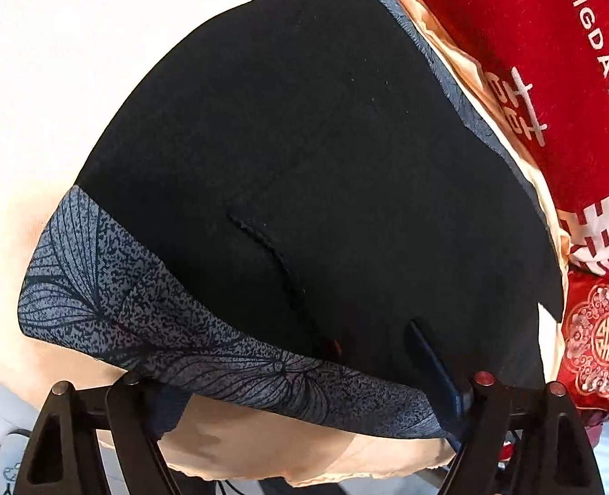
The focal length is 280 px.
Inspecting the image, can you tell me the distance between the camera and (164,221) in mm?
94

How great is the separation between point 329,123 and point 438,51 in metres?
0.273

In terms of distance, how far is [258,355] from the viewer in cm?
10.2

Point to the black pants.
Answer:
[315, 161]

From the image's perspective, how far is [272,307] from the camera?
0.368 ft

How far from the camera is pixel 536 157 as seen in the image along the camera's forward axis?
0.334m

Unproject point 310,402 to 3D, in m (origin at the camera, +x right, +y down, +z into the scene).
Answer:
(0.003, 0.069, 0.111)

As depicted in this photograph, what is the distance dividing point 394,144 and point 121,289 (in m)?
0.168

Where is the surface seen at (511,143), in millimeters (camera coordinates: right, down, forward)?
(340, -165, 338)

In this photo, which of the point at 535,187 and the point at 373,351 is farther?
the point at 535,187

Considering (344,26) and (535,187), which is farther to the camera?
(535,187)

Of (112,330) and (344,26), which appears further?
(344,26)

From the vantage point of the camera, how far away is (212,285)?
10.1cm

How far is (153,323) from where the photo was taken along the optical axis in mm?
81

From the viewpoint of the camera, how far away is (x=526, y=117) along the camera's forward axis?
0.911ft

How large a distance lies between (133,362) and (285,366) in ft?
0.196

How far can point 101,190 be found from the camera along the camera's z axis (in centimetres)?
8.2

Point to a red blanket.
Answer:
(556, 93)

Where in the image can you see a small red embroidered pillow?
(601,339)

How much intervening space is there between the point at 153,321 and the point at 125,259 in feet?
0.074

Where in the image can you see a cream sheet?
[33,93]
